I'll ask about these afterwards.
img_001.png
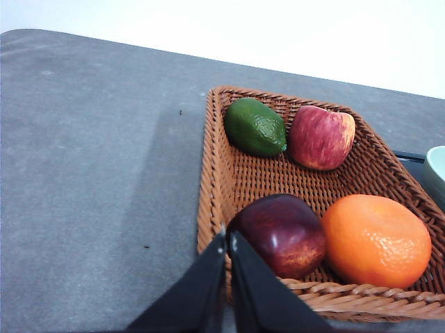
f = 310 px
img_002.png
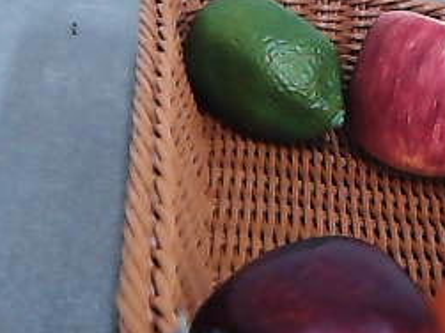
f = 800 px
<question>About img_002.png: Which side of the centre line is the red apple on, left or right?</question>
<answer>right</answer>
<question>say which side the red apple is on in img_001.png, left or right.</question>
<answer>right</answer>
